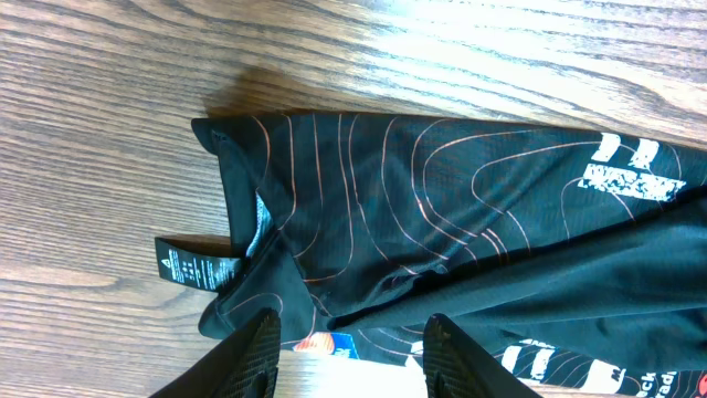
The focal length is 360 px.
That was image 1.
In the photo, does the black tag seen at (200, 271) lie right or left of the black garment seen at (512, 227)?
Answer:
Left.
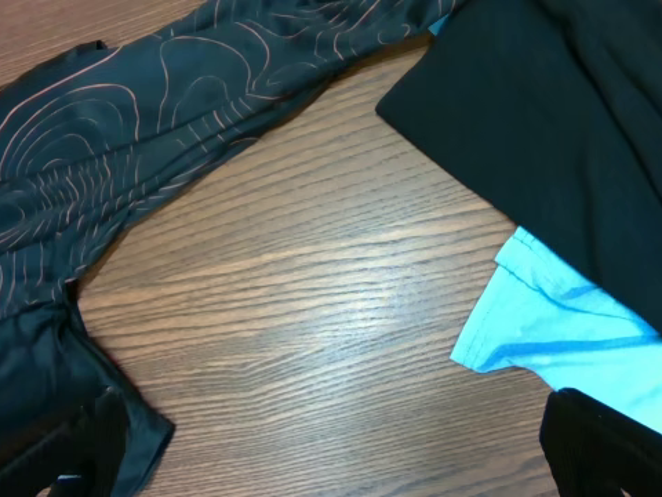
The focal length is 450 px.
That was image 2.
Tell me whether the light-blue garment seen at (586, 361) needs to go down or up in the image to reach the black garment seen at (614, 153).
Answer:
Up.
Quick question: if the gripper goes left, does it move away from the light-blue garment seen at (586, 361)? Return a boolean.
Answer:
True
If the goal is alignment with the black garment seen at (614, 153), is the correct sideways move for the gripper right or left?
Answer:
Right.
